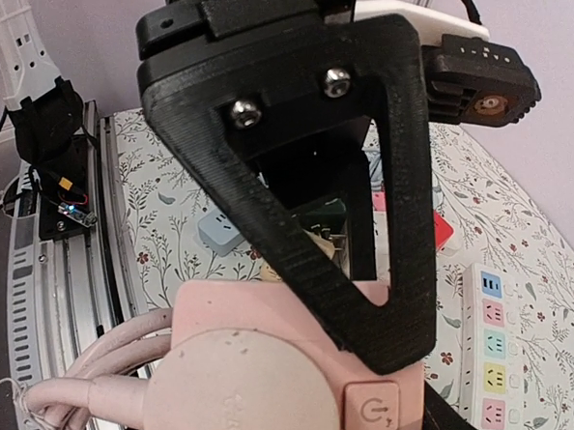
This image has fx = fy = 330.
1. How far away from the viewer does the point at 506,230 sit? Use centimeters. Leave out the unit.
47.6
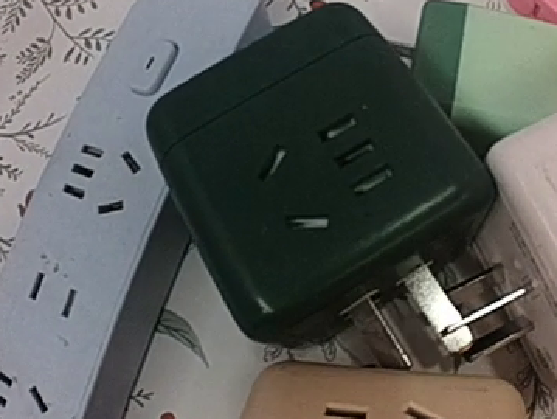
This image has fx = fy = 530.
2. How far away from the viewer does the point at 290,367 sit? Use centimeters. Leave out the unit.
10.6
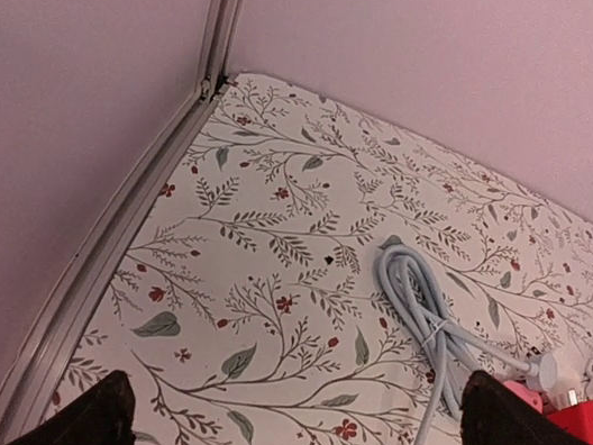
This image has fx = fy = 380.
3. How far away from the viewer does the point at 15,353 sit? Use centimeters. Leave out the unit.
21.7
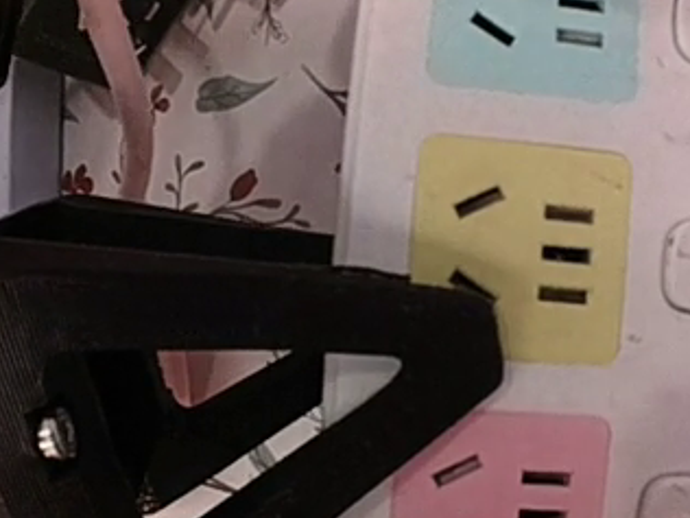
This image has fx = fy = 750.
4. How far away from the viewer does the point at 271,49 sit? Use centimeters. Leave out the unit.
23.0
